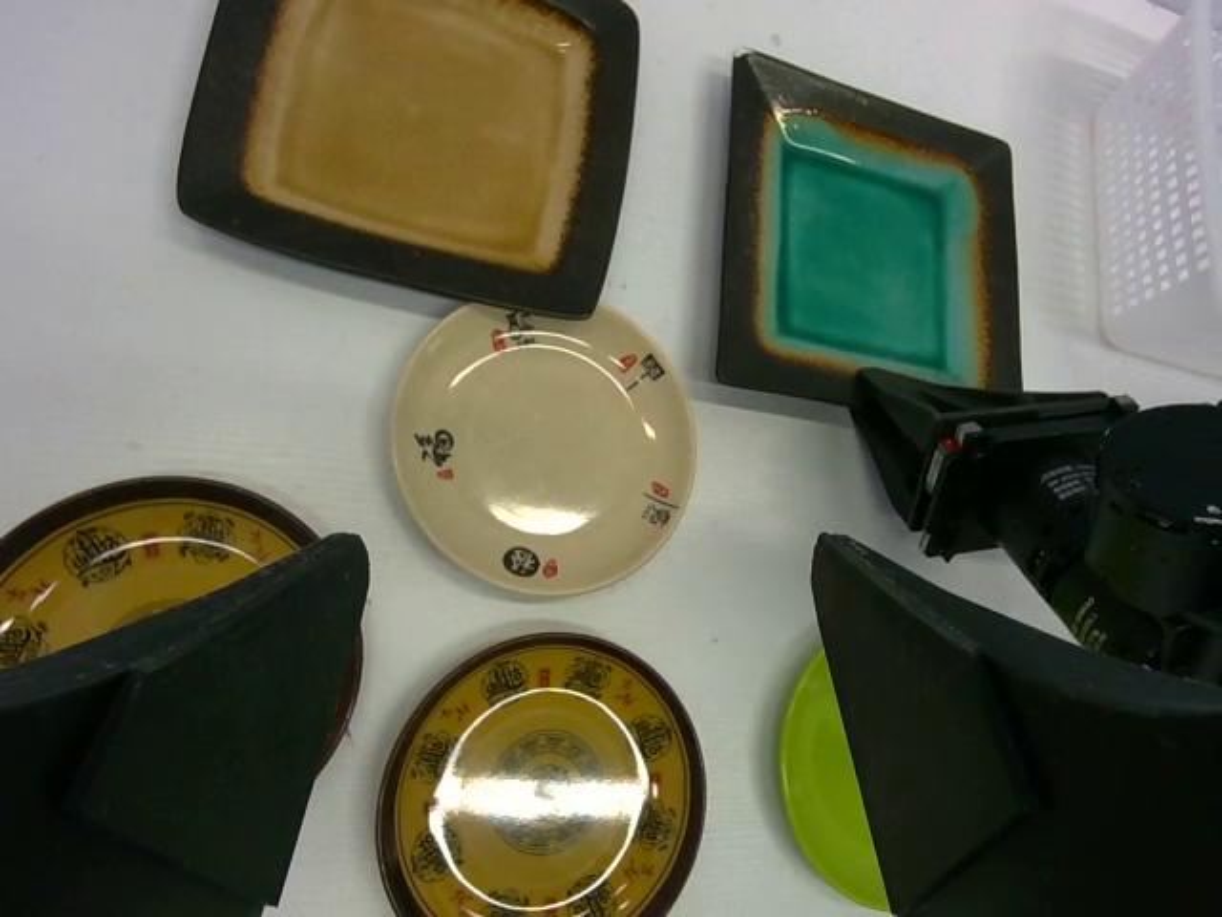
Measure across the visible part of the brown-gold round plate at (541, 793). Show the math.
Actual size ≈ 14.7 cm
Edges: (384, 775), (703, 775)
Size in pixels = 703 - 384 = 319 px
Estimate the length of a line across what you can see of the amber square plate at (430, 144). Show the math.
Actual size ≈ 20.1 cm
Edges: (197, 87), (627, 165)
Size in pixels = sqrt((627 - 197)^2 + (165 - 87)^2) = 437 px
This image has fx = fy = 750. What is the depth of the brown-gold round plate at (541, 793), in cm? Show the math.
Depth = focal length * actual size / size in pixels = 750 * 14.7 / 319 = 34.6 cm
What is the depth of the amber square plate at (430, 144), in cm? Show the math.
Depth = focal length * actual size / size in pixels = 750 * 20.1 / 437 = 34.5 cm
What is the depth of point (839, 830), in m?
0.38
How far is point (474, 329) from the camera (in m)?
0.36
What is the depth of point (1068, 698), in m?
0.07
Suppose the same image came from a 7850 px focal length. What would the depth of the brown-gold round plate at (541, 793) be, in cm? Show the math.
Depth = focal length * actual size / size in pixels = 7850 * 14.7 / 319 = 361.7 cm
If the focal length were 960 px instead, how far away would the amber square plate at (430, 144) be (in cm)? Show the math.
Depth = focal length * actual size / size in pixels = 960 * 20.1 / 437 = 44.2 cm
